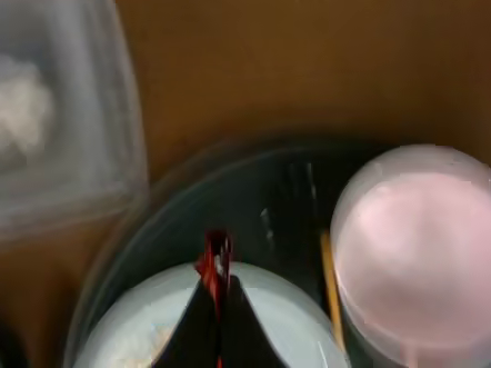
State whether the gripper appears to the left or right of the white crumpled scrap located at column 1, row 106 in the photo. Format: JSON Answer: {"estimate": "right"}
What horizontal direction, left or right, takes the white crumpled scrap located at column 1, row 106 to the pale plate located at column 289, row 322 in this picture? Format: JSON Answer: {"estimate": "right"}
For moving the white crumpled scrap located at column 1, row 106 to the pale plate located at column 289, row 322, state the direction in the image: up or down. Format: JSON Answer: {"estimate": "down"}
